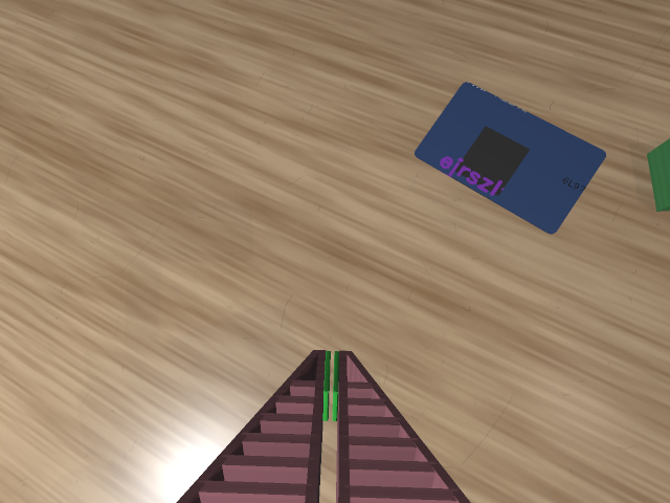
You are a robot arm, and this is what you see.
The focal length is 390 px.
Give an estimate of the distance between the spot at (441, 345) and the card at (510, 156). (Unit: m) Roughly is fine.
0.11 meters

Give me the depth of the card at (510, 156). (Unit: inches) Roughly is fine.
8 inches

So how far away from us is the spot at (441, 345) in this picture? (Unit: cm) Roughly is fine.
20 centimeters

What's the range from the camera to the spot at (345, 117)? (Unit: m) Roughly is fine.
0.23 meters

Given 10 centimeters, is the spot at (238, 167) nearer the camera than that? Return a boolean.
false

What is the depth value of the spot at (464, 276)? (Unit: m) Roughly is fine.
0.21 meters

